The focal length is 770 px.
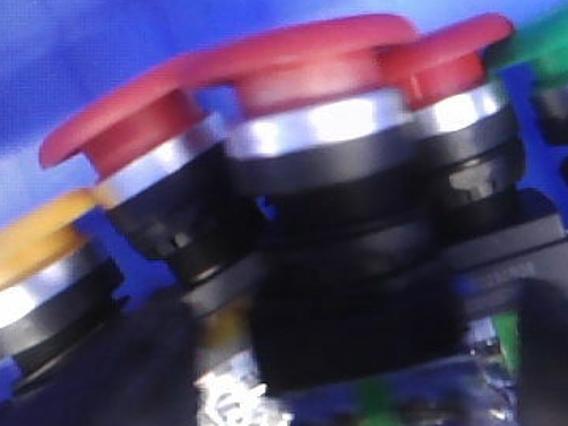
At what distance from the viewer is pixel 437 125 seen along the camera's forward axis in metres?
0.138

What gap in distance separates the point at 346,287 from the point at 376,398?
0.058 ft

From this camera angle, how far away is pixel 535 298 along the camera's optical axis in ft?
0.346

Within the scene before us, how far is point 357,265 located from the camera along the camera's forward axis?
0.394 ft

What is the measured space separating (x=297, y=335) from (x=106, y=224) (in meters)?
0.065

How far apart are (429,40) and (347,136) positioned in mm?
29

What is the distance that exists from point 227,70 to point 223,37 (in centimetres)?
5.4

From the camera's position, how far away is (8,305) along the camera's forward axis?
15.0 centimetres

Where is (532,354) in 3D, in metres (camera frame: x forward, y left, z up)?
(0.099, -0.032, -0.018)

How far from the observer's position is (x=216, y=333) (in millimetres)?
150

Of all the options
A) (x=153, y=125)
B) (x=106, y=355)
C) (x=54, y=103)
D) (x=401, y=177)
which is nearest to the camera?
(x=106, y=355)

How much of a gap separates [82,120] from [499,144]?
0.247 feet

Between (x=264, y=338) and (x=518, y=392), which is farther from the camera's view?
(x=264, y=338)

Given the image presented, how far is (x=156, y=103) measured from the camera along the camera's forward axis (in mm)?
143

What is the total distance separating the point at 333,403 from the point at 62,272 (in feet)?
0.194

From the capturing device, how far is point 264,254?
125 mm

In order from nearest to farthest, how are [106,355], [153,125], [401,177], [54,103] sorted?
1. [106,355]
2. [401,177]
3. [153,125]
4. [54,103]

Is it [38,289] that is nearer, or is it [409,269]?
[409,269]

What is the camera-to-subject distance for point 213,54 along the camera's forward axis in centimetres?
12.3

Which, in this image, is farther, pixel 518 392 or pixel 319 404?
pixel 319 404

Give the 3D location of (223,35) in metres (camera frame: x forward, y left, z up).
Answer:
(0.171, 0.013, 0.039)

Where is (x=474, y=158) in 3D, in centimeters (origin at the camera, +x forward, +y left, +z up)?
(14.0, -3.5, 1.0)

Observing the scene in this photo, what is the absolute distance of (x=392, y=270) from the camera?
0.396ft
